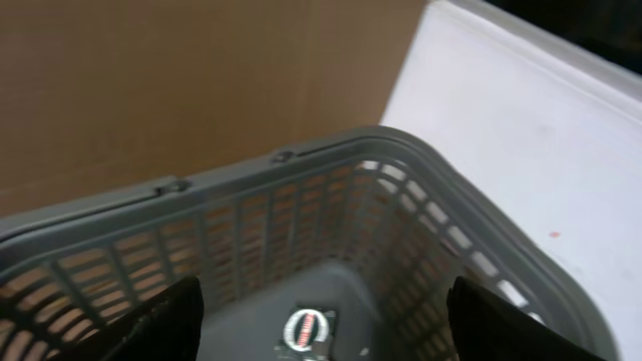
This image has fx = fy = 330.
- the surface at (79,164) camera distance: 33.3 cm
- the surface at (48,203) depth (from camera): 34.1 cm
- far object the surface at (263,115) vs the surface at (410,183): the surface at (263,115)
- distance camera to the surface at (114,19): 26.8 cm
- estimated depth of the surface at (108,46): 27.9 cm
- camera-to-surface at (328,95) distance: 49.3 cm
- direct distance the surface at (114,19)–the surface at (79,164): 15.6 cm
